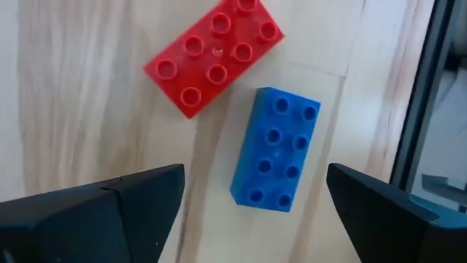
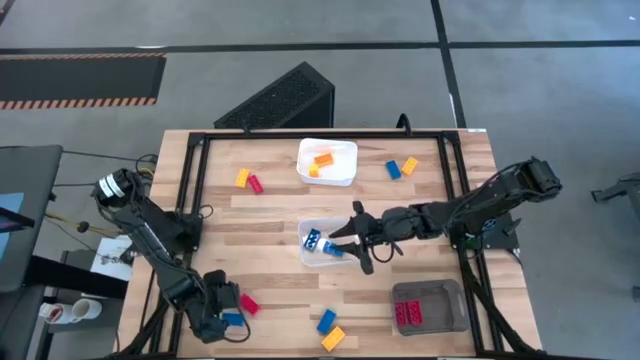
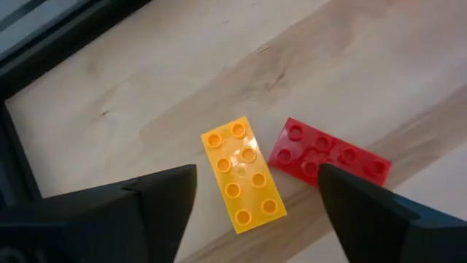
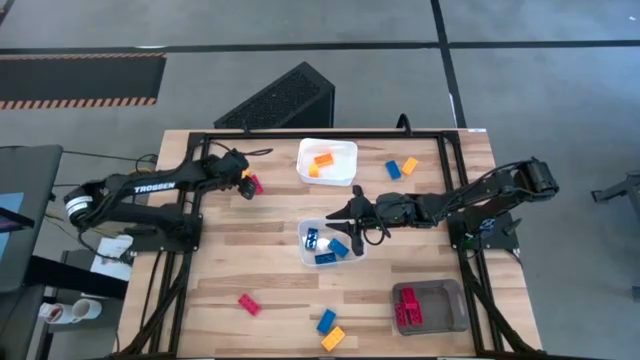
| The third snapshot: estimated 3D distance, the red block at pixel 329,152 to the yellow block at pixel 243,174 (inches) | 2 |
